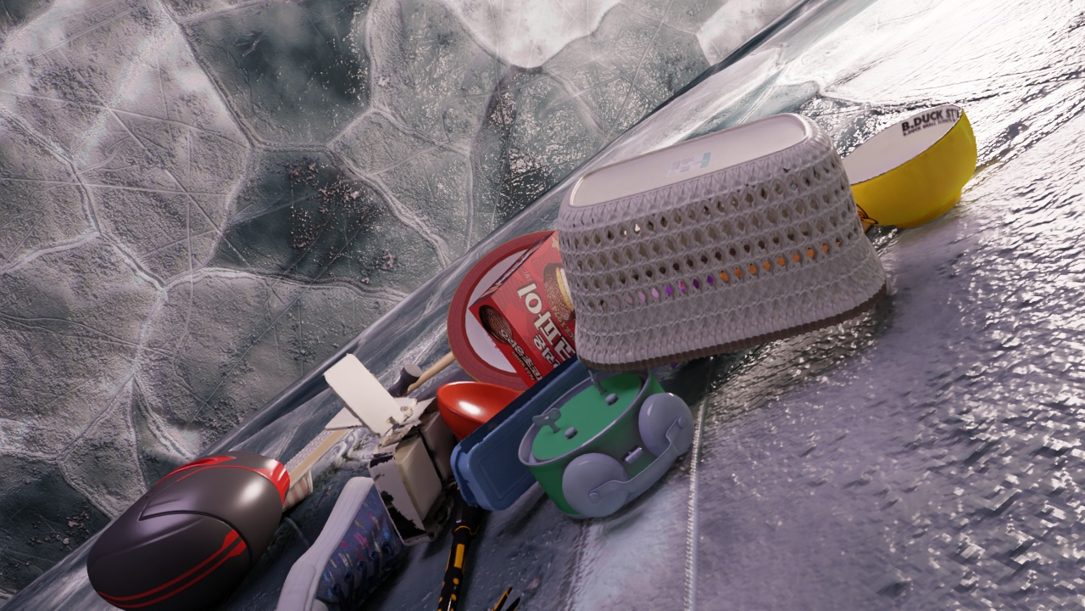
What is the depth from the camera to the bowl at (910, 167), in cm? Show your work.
Opposite edges: (853, 195), (977, 146)
True span across the view: about 11.3 cm
Span in the image = sqrt((977 - 853)^2 + (195 - 146)^2) = 133 px
Focal length: about 780 px
Distance from the camera = focal length * true span / span in the image = 780 * 11.3 / 133 = 66.3 cm
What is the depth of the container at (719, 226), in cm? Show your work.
Opposite edges: (569, 286), (856, 204)
True span across the view: about 23.5 cm
Span in the image = sqrt((856 - 569)^2 + (286 - 204)^2) = 298 px
Distance from the camera = focal length * true span / span in the image = 780 * 23.5 / 298 = 61.5 cm
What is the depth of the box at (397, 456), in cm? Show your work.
Opposite edges: (331, 366), (441, 529)
True span across the view: about 19.3 cm
Span in the image = sqrt((441 - 331)^2 + (529 - 366)^2) = 197 px
Distance from the camera = focal length * true span / span in the image = 780 * 19.3 / 197 = 76.4 cm
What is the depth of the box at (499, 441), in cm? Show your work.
Opposite edges: (455, 478), (588, 373)
True span across the view: about 15.1 cm
Span in the image = sqrt((588 - 455)^2 + (478 - 373)^2) = 169 px
Distance from the camera = focal length * true span / span in the image = 780 * 15.1 / 169 = 69.7 cm
